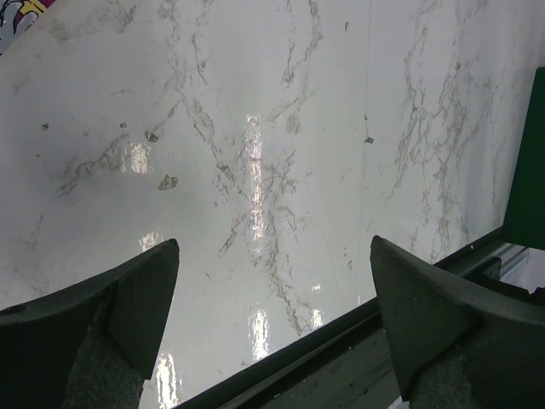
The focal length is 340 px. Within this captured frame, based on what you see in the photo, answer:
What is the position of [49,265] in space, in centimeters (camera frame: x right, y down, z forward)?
(-10.2, 2.7, 14.8)

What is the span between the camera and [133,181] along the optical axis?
6.48 inches

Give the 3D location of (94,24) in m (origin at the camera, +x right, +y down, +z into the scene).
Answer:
(-0.079, -0.078, 0.142)

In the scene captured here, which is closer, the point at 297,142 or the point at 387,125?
the point at 297,142

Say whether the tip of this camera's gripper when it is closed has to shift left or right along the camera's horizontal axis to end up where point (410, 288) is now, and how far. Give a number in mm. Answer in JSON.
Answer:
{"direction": "right", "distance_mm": 43}

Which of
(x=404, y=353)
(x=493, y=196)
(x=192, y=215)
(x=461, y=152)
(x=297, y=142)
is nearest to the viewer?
(x=404, y=353)

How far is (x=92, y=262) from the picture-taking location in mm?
159

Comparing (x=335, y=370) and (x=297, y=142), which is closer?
(x=297, y=142)

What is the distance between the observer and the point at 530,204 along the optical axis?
53.0cm

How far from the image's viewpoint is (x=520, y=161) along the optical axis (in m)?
0.540

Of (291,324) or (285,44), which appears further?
(291,324)

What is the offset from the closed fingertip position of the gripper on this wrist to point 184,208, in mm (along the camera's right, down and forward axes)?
(-50, -17, 36)

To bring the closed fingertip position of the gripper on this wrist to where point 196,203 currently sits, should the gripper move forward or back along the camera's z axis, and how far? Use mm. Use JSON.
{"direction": "forward", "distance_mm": 39}

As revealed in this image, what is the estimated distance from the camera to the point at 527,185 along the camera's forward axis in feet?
1.745

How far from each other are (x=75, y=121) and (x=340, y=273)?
22.3 cm

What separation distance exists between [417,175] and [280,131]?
190mm

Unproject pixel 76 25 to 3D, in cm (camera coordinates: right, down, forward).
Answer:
(-8.4, -7.6, 13.8)

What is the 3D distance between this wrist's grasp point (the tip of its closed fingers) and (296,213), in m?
0.094

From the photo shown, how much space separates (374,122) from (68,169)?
0.226m

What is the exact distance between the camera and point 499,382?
0.210 feet

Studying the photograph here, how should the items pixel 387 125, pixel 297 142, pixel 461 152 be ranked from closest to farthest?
pixel 297 142
pixel 387 125
pixel 461 152

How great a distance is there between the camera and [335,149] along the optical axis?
0.835ft

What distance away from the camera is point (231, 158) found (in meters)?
0.198

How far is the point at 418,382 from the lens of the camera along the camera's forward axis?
0.099 m

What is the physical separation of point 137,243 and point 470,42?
1.310 feet

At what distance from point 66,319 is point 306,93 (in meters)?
0.196

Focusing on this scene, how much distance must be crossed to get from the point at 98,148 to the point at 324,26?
0.543 ft
